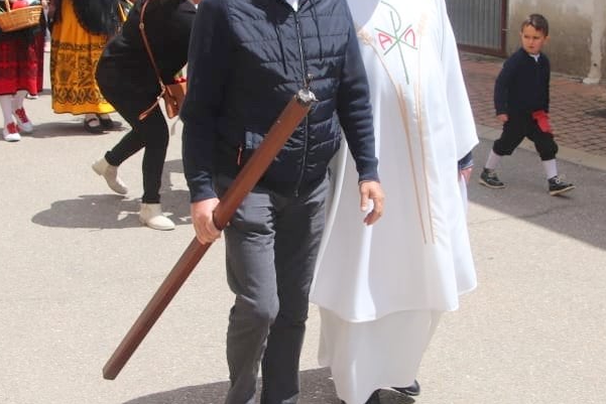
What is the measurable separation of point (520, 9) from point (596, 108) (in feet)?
6.42

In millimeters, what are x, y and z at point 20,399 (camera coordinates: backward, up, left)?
(-4631, -732, 1050)

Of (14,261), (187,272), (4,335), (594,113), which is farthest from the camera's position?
(594,113)

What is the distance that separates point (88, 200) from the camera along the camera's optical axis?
748 cm

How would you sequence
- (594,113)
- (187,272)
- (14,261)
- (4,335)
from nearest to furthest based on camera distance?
(187,272), (4,335), (14,261), (594,113)

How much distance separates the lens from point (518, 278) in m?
5.97

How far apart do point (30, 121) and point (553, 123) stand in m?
4.15

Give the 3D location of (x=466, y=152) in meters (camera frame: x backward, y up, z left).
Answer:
(-4.24, 0.17, -0.57)

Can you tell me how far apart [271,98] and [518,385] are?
173cm

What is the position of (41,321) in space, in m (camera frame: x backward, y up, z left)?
(-5.43, -0.52, 1.14)

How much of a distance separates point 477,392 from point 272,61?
1708mm

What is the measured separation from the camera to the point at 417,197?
13.4ft

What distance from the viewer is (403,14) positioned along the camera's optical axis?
4033mm

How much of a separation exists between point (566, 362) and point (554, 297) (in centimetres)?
80

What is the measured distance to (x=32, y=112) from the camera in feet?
33.8

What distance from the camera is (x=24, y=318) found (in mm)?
5461

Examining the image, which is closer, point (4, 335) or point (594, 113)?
point (4, 335)

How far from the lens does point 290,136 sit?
139 inches

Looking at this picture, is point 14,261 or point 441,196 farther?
point 14,261

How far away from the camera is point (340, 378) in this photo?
168 inches

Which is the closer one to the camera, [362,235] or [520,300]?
[362,235]

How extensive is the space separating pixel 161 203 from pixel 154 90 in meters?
0.84

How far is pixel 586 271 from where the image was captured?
607 cm
